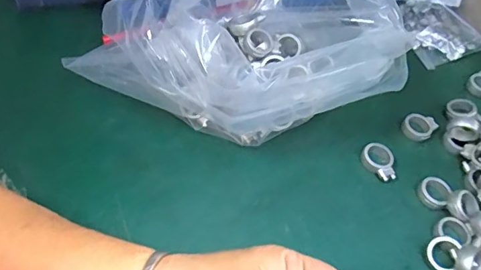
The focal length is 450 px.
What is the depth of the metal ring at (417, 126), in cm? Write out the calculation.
Edge pixels: (400, 127), (439, 127)
True size: about 3.5 cm
Size in the image = 439 - 400 = 39 px
Depth = focal length * true size / size in the image = 450 * 3.5 / 39 = 40.4 cm
